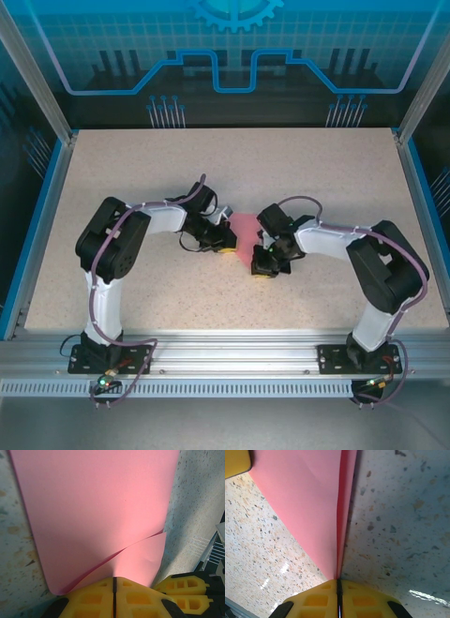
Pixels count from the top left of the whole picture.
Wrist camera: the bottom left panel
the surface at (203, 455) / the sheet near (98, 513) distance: 0.147 meters
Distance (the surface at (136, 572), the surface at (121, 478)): 0.078 meters
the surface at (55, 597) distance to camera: 0.063 meters
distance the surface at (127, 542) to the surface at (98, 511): 0.035 meters
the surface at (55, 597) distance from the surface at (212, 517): 0.390 meters
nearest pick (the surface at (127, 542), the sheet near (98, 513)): The sheet near (98, 513)
